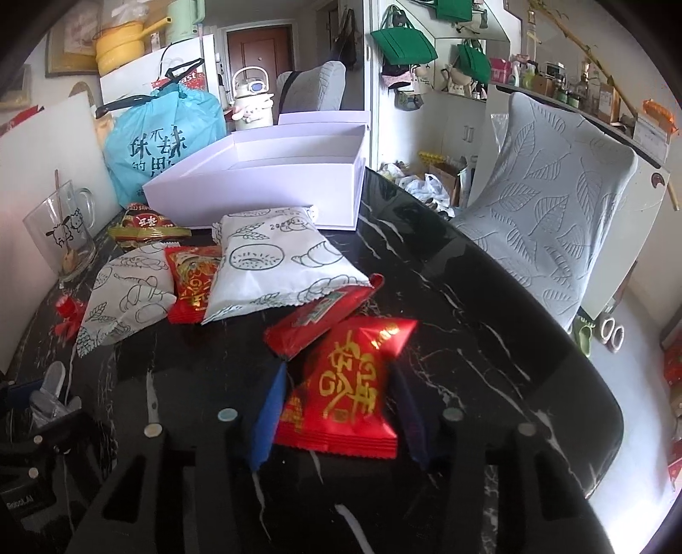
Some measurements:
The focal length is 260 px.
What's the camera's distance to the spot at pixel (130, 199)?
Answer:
11.4 inches.
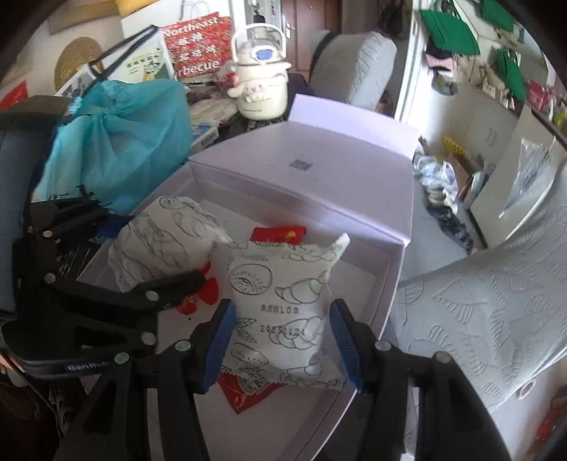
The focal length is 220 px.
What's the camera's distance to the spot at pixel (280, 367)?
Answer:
4.2 inches.
